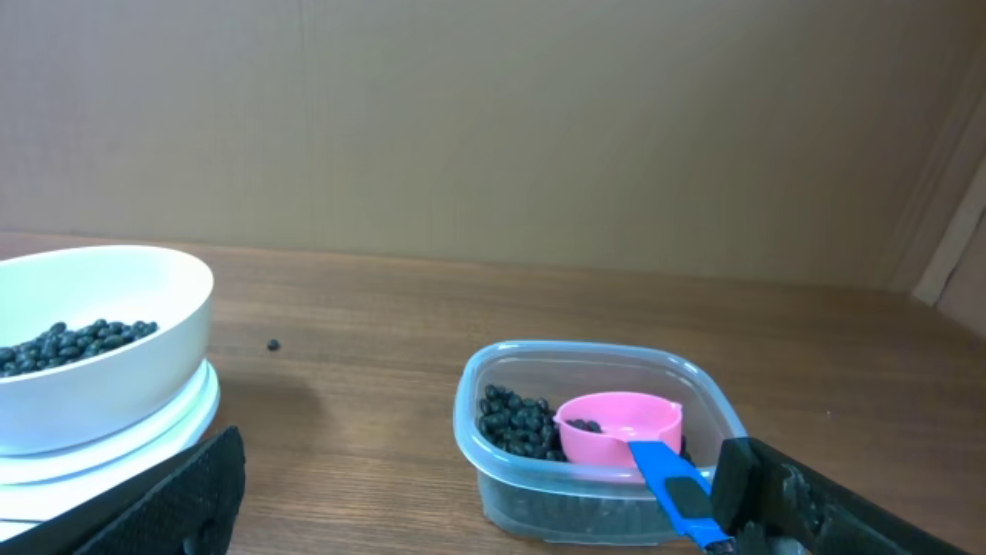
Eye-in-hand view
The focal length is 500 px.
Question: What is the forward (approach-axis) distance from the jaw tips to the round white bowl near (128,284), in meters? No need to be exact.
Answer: About 0.26 m.

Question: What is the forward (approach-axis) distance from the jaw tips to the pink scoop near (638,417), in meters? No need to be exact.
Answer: About 0.19 m.

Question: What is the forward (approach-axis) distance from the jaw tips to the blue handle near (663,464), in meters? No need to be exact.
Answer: About 0.11 m.

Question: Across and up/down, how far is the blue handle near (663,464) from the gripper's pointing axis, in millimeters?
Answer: Right: 82 mm, down: 107 mm.

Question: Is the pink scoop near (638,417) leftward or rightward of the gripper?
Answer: Right.

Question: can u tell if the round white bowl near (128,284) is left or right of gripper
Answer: Left.

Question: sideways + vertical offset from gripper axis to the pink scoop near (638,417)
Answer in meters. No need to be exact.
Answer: Right: 0.10 m, down: 0.15 m.

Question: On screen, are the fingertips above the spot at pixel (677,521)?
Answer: Yes.

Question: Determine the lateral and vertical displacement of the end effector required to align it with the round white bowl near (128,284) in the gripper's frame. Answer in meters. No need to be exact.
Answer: Left: 0.27 m, down: 0.09 m.

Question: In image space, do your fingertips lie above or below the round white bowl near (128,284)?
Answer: Below.

